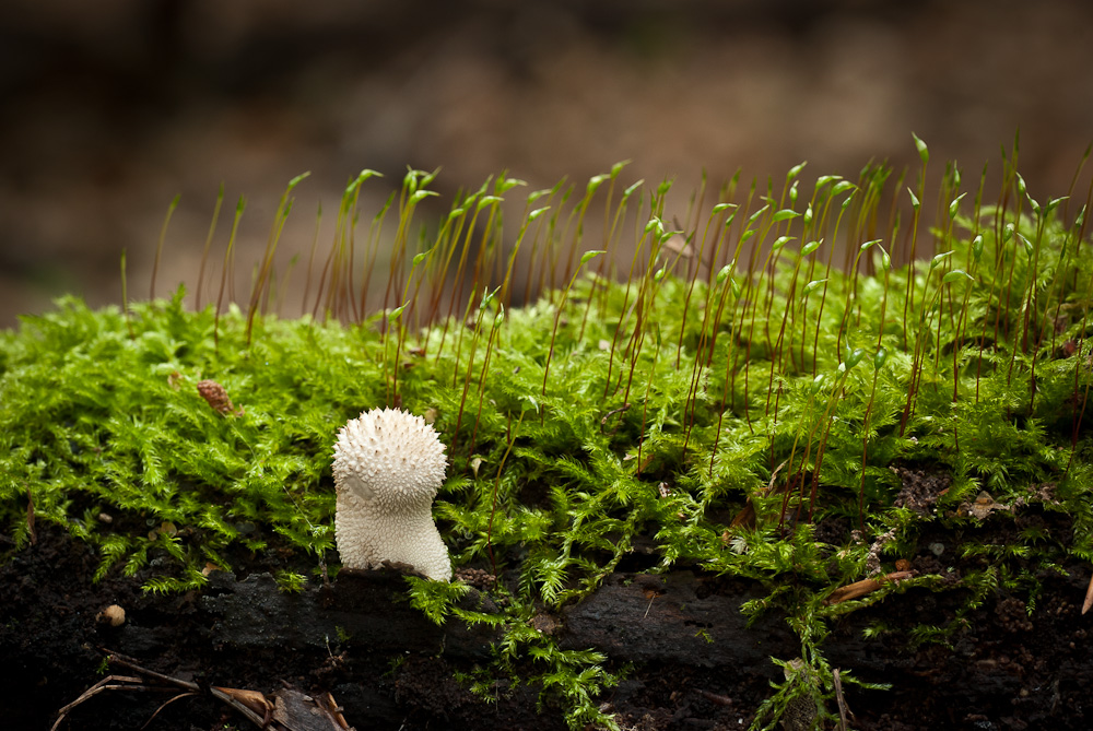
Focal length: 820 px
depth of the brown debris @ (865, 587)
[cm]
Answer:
15.7 cm
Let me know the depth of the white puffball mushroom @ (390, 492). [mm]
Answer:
156 mm
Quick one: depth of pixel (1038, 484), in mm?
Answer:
162 mm
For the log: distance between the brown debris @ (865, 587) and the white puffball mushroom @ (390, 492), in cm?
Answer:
9.3 cm
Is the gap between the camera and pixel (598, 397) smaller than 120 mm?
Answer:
no
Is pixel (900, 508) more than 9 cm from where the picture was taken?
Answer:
yes
